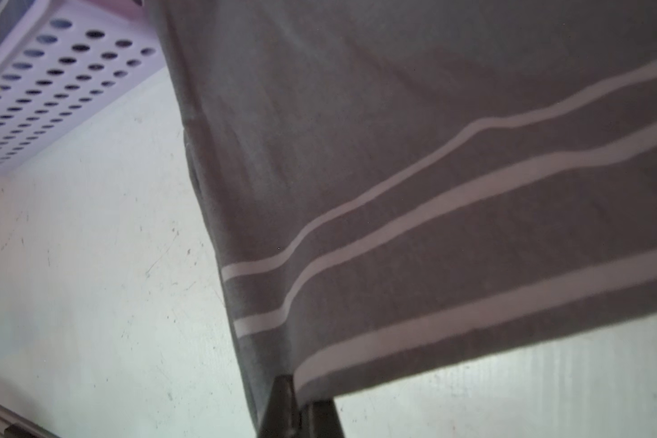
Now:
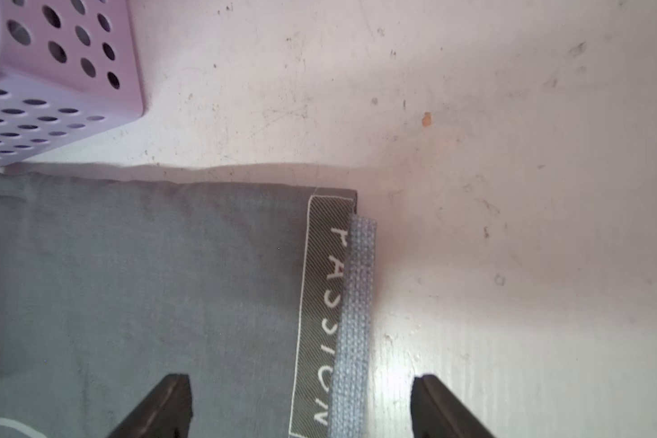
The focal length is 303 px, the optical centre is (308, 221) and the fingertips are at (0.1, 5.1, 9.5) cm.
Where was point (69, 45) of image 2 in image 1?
out of view
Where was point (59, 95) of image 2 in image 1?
[113, 23]
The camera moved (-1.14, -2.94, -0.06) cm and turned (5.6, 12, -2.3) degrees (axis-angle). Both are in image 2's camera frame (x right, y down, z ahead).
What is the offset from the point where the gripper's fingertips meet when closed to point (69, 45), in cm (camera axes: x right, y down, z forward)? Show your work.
Match in image 1: out of view, so can't triangulate
Depth by eye ≈ 13.7 cm
Right of the camera ≈ -10.8 cm
Down from the camera ≈ -7.5 cm
Offset = (right, down, depth) − fingertips = (-10.8, -7.5, 13.7) − (0.1, 5.1, 9.5) = (-10.9, -12.6, 4.2) cm
Is that point where the fingertips would close? no
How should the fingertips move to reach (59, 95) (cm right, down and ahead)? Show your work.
Match in image 1: (113, 23)
Lens distortion: small, but non-square pixels can throw off triangulation
Depth by eye ≈ 13.8 cm
Right of the camera ≈ -11.3 cm
Down from the camera ≈ -5.4 cm
Offset = (right, down, depth) − fingertips = (-11.3, -5.4, 13.8) − (0.1, 5.1, 9.5) = (-11.4, -10.5, 4.3) cm
Is that point where the fingertips would close? no
